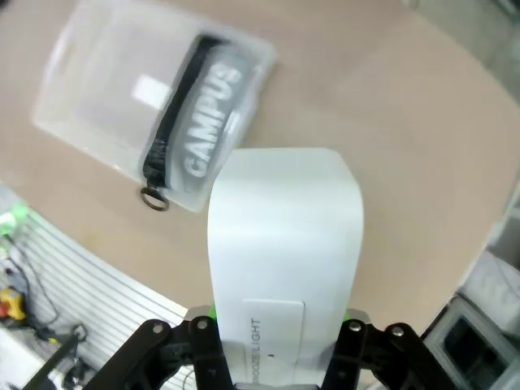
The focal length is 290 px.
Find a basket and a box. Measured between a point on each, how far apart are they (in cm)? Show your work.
Basket: pixel (89, 138), depth ≈ 38.9 cm
Box: pixel (284, 244), depth ≈ 8.8 cm
Gap across the image ≈ 28.9 cm
Depth gap = 38.9 - 8.8 = 30.1 cm
Straight-line distance = √(gap across the image² + depth gap²) = √(28.9² + 30.1²) = 41.7 cm
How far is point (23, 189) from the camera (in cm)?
42.4
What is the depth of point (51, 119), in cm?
34.7
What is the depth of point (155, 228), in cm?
42.6
